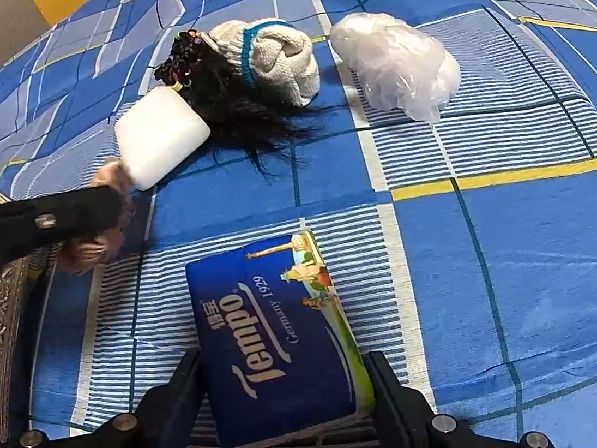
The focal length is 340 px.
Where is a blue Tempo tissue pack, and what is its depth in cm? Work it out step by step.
Position in the image: (279, 335)
Endpoints: (202, 359), (344, 322)
Span in pixels = sqrt((344 - 202)**2 + (359 - 322)**2) = 147 px
Physical span ~ 5.0 cm
Distance from the camera = focal length * physical span / span in pixels = 340 * 5.0 / 147 = 11.6 cm
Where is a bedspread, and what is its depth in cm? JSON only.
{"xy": [530, 268], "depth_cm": 11.9}
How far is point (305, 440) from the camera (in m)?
0.121
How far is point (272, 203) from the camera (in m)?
0.173
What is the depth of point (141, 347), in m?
0.162
